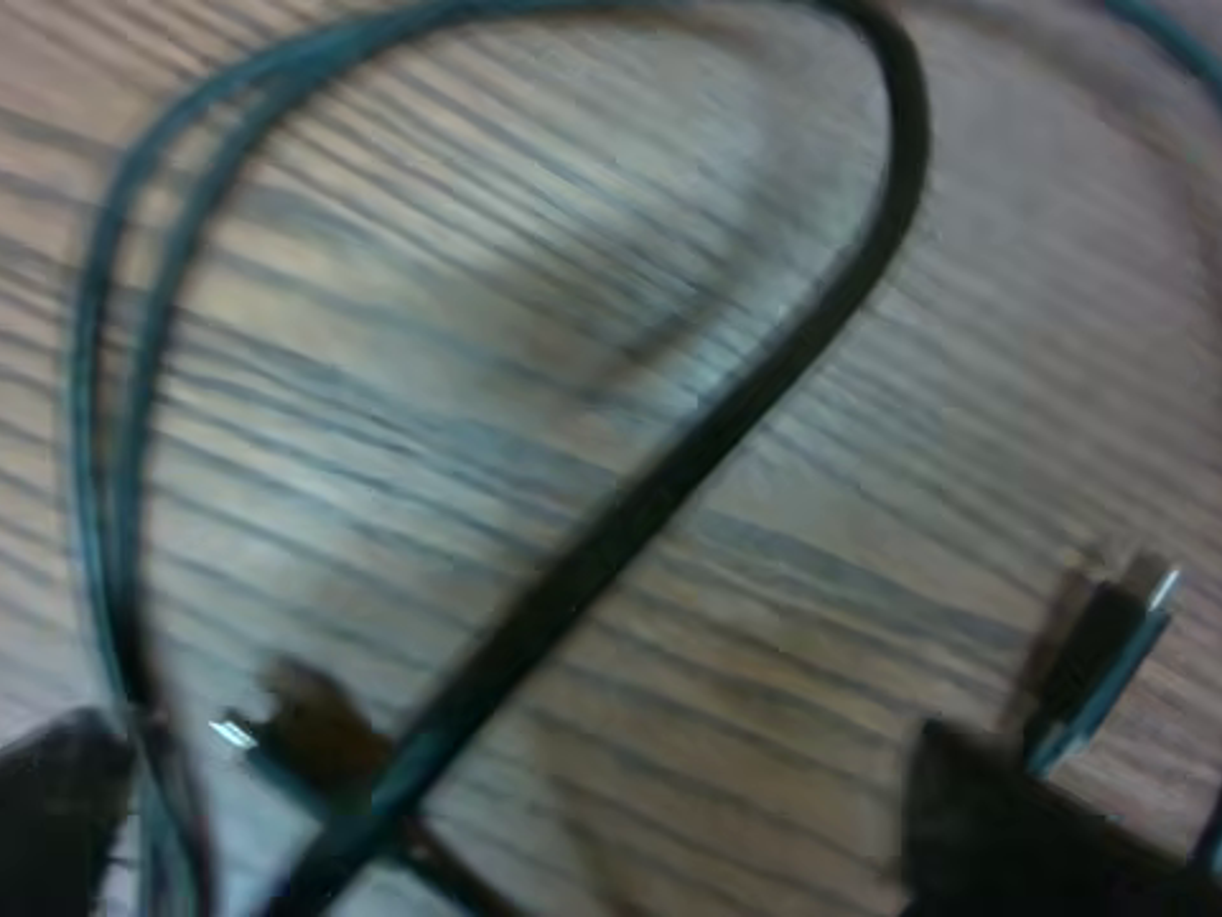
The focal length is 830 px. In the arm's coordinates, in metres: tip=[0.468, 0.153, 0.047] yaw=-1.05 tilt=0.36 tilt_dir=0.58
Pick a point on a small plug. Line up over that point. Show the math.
Small plug: pixel (294, 762)
Going straight down, the gripper lands at: (534, 633)
Error right in the image ≈ -0.043 m
Error up in the image ≈ -0.024 m
Image right, in the arm's axes = (cos(yaw), sin(yaw)) = (cos(-1.05), sin(-1.05)) = (0.498, -0.867)
Image up, in the arm's axes = (-sin(yaw), cos(yaw)) = (0.867, 0.498)
Move = error right × image right + error up × image up = -0.043 × (0.498, -0.867) + (-0.024) × (0.867, 0.498) = (-0.042, 0.025) m
Goal = tip + move = (0.468, 0.153) + (-0.042, 0.025) = (0.426, 0.178) m
Distance to move = √((-0.042)² + 0.025²) = 0.049 m
Already lined up (within 0.02 m)? 0.049 ≥ 0.02, so no
